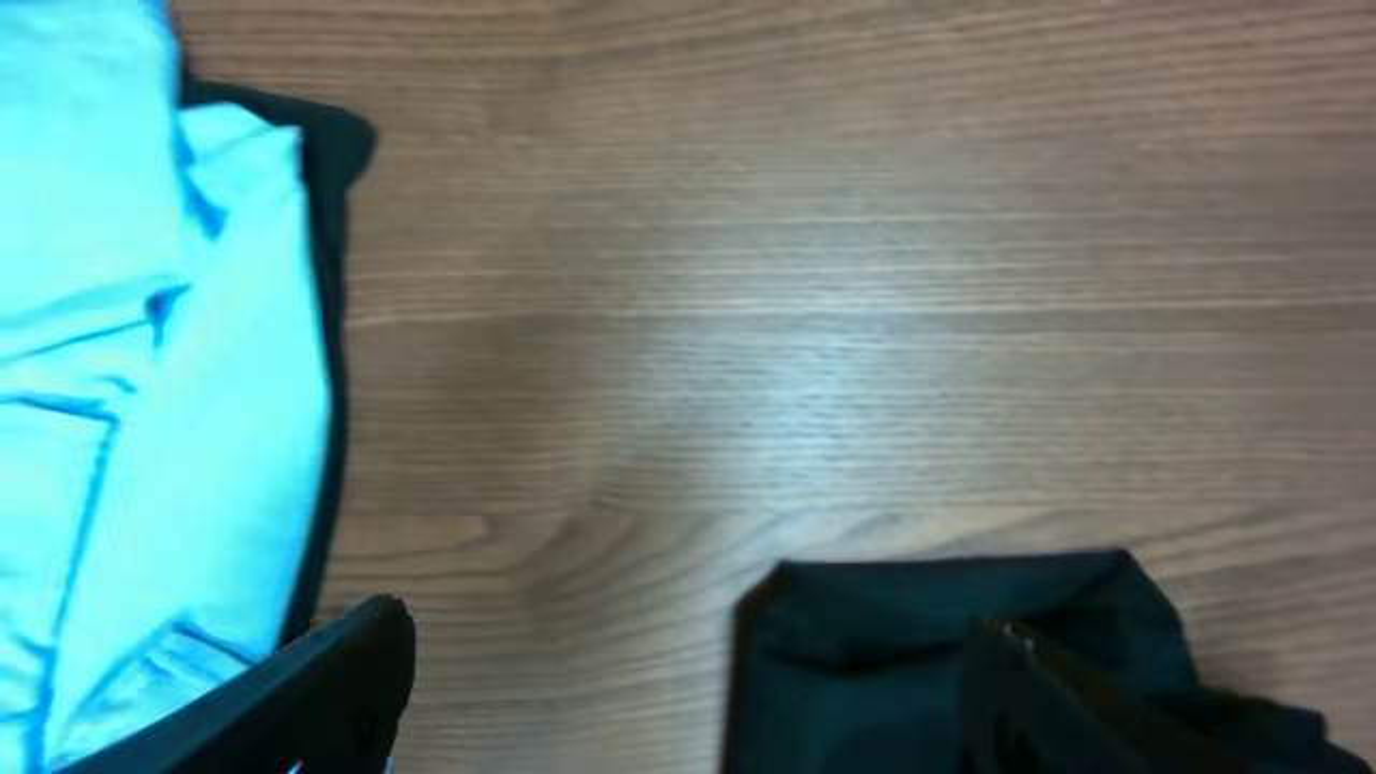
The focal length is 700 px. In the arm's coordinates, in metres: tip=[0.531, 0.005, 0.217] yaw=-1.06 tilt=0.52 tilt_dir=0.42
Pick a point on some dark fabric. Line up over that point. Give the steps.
Dark fabric: pixel (852, 631)
Spot straight below the gripper: (661, 491)
Gap right in the picture ≈ 0.086 m
Gap up in the picture ≈ -0.062 m
Picture right, in the arm's axes = (cos(yaw), sin(yaw)) = (cos(-1.06), sin(-1.06)) = (0.489, -0.872)
Picture up, in the arm's axes = (-sin(yaw), cos(yaw)) = (0.872, 0.489)
Move = gap right · picture right + gap up · picture up = 0.086 · (0.489, -0.872) + (-0.062) · (0.872, 0.489) = (-0.012, -0.105) m
New position = tip + move = (0.531, 0.005) + (-0.012, -0.105) = (0.519, -0.100) m
Distance to move = √((-0.012)² + (-0.105)²) = 0.106 m
Lined up to begin with (within 0.02 m)? 0.106 ≥ 0.02, so no
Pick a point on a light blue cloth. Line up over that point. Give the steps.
Light blue cloth: pixel (164, 377)
Spot straight below the gripper: (661, 491)
Gap right in the picture ≈ -0.205 m
Gap up in the picture ≈ 0.047 m
Picture right, in the arm's axes = (cos(yaw), sin(yaw)) = (cos(-1.06), sin(-1.06)) = (0.489, -0.872)
Picture up, in the arm's axes = (-sin(yaw), cos(yaw)) = (0.872, 0.489)
Move = gap right · picture right + gap up · picture up = -0.205 · (0.489, -0.872) + 0.047 · (0.872, 0.489) = (-0.059, 0.202) m
New position = tip + move = (0.531, 0.005) + (-0.059, 0.202) = (0.472, 0.207) m
Distance to move = √((-0.059)² + 0.202²) = 0.210 m
Lined up to begin with (within 0.02 m)? 0.210 ≥ 0.02, so no
